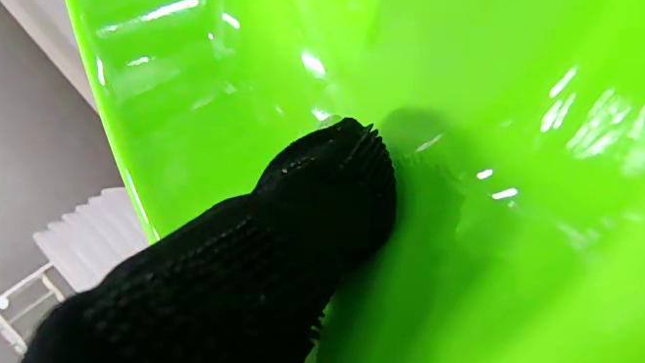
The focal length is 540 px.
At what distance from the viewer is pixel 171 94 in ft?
0.463

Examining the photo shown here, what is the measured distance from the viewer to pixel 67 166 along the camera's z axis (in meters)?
0.336

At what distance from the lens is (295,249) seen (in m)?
0.074

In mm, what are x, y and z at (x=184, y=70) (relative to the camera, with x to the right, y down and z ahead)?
(-35, -29, 143)

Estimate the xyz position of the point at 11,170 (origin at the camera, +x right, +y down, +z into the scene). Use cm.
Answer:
(-17.4, -0.6, 32.6)

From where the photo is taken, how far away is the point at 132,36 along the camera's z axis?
14.2 centimetres

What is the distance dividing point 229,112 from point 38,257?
0.745 feet

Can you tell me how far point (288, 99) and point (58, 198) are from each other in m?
0.241

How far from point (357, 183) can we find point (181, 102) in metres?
0.070

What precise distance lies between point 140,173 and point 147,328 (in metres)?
0.081

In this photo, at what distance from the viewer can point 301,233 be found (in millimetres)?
76

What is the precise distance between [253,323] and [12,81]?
33.5cm

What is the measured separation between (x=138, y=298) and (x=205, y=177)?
2.89 inches

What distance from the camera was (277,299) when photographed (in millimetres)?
70

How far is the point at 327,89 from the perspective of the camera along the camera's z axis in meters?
0.130

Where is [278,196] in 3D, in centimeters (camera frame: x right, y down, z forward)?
(-0.6, 0.2, 8.0)

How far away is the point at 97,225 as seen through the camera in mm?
328

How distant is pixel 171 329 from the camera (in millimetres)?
62
